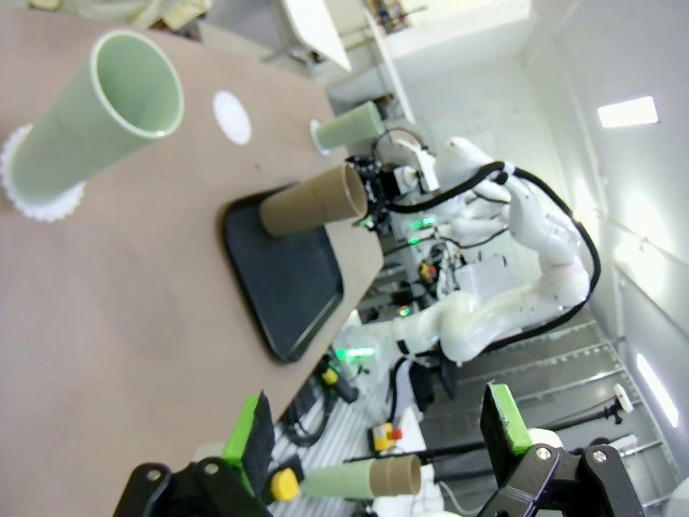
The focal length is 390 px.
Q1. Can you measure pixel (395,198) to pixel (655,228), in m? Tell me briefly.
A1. Pixel (655,228) lies at a distance from pixel (395,198) of about 3.391 m.

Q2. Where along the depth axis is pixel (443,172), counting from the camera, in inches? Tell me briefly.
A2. From where the picture was taken, pixel (443,172) is about 29.6 in away.

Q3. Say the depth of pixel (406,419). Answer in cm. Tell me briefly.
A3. Looking through the camera, pixel (406,419) is about 129.3 cm away.

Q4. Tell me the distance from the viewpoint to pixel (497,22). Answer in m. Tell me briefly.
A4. Looking through the camera, pixel (497,22) is about 3.466 m away.

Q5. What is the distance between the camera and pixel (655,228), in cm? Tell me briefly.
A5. From the lens, pixel (655,228) is about 276.0 cm away.

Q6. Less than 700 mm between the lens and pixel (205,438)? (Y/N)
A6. Y

